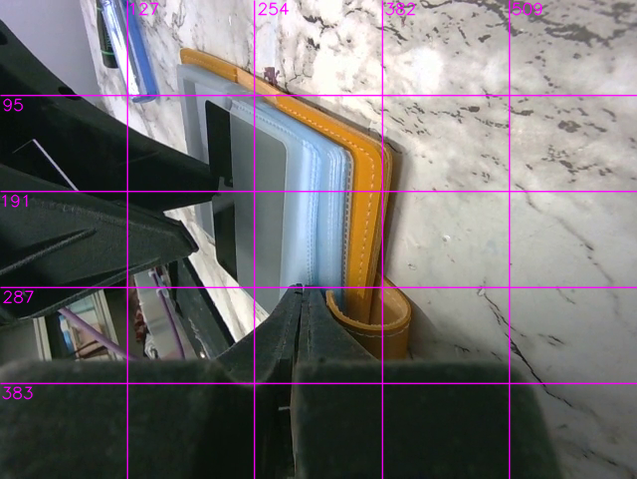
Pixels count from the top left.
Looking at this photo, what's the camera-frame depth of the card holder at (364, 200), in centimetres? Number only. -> 10.8
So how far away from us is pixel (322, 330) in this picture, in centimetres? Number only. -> 9.7
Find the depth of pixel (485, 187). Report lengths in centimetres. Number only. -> 8.4
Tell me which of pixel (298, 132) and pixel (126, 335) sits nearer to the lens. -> pixel (298, 132)
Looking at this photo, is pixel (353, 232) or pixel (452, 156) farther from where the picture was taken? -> pixel (353, 232)
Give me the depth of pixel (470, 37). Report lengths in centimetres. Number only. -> 7.7
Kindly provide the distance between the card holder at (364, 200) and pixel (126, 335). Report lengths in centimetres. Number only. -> 282.6
